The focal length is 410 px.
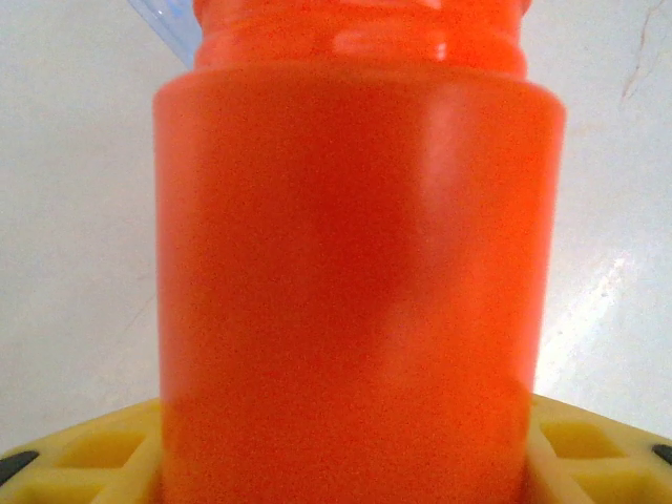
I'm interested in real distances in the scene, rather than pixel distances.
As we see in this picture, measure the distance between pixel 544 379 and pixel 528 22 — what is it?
128mm

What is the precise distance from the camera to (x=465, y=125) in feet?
0.163

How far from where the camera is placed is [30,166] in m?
0.138

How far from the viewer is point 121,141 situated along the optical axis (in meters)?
0.140

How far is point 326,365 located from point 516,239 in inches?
1.18

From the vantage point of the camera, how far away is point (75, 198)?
0.138 meters

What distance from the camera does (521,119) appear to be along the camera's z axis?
53mm

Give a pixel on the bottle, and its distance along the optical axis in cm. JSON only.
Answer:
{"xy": [351, 263], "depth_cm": 5.0}

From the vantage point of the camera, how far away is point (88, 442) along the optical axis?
0.218ft

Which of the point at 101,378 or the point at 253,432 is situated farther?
the point at 101,378

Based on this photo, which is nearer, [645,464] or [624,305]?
[645,464]

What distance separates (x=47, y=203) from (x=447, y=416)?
0.144 meters

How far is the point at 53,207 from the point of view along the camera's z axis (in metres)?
0.137

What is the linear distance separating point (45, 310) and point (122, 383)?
35mm

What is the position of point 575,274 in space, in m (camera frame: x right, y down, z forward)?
(0.084, 0.008, 0.143)

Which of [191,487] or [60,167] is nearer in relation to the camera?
[191,487]

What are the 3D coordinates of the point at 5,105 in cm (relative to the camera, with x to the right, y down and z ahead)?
(-11.3, -5.0, 13.9)

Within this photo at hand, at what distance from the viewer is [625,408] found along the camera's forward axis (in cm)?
14.0
